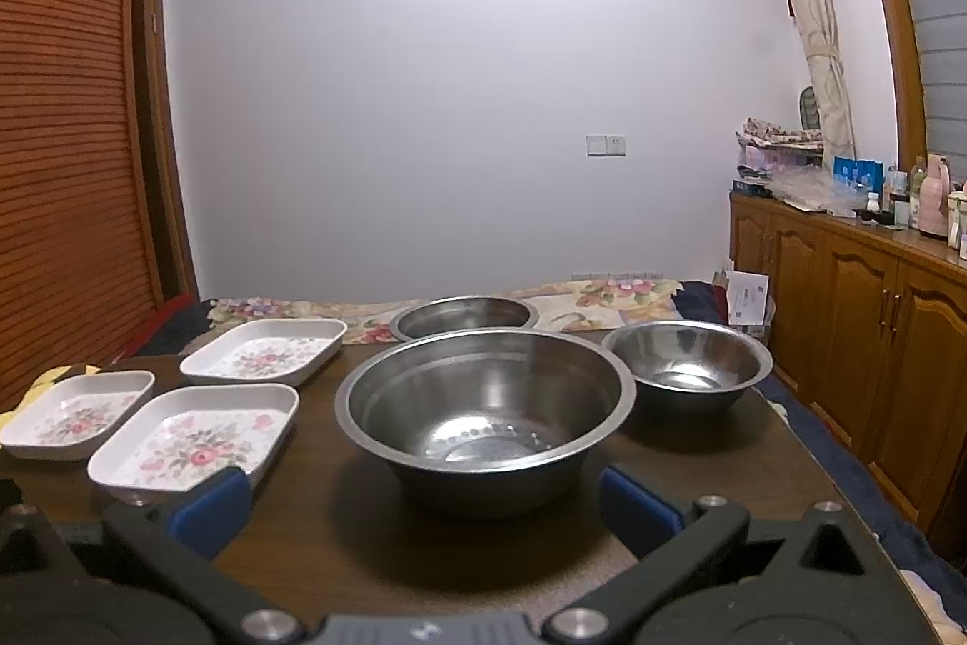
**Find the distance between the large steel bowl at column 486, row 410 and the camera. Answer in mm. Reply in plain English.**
Measured from the camera, the large steel bowl at column 486, row 410 is 379mm away.

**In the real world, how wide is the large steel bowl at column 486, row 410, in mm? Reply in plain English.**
The width across the large steel bowl at column 486, row 410 works out to 148mm.

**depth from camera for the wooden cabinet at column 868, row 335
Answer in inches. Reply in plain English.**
The range from the camera to the wooden cabinet at column 868, row 335 is 44.6in.

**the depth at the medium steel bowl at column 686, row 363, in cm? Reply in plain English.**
The medium steel bowl at column 686, row 363 has a depth from the camera of 39.4cm.

